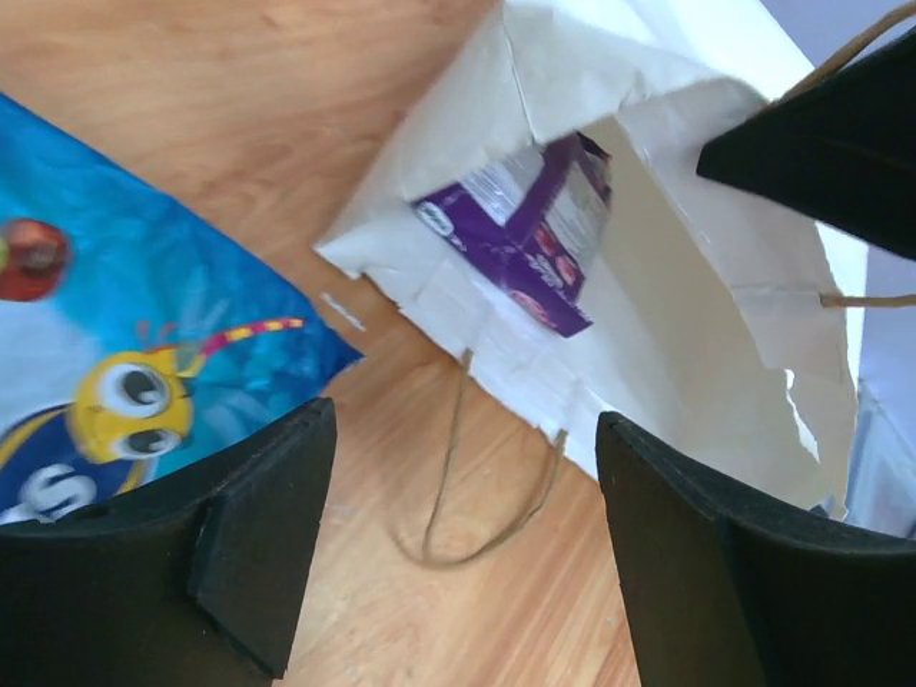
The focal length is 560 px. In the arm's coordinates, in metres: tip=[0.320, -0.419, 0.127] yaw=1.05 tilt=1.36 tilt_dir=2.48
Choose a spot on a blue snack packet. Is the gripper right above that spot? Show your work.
Blue snack packet: at (116, 301)
Spot straight below the gripper: (318, 485)
Gap right in the picture: about -0.088 m
Gap up in the picture: about 0.039 m
Picture right, in the arm's axes = (cos(yaw), sin(yaw)) = (cos(1.05), sin(1.05)) = (0.498, 0.867)
Picture up, in the arm's axes = (-sin(yaw), cos(yaw)) = (-0.867, 0.498)
Move = gap right * picture right + gap up * picture up = -0.088 * (0.498, 0.867) + 0.039 * (-0.867, 0.498) = (-0.078, -0.057) m
Goal = tip + move = (0.320, -0.419) + (-0.078, -0.057) = (0.242, -0.476) m
Distance to move = sqrt((-0.078)^2 + (-0.057)^2) = 0.097 m
Lined up (within 0.02 m)? 0.097 >= 0.02, so no
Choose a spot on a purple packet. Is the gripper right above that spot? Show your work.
Purple packet: at (537, 236)
Spot straight below the gripper: (318, 485)
Gap right in the picture: about 0.094 m
Gap up in the picture: about 0.145 m
Picture right, in the arm's axes = (cos(yaw), sin(yaw)) = (cos(1.05), sin(1.05)) = (0.498, 0.867)
Picture up, in the arm's axes = (-sin(yaw), cos(yaw)) = (-0.867, 0.498)
Move = gap right * picture right + gap up * picture up = 0.094 * (0.498, 0.867) + 0.145 * (-0.867, 0.498) = (-0.079, 0.154) m
Goal = tip + move = (0.320, -0.419) + (-0.079, 0.154) = (0.241, -0.265) m
Distance to move = sqrt((-0.079)^2 + 0.154^2) = 0.173 m
Lined up (within 0.02 m)? 0.173 >= 0.02, so no
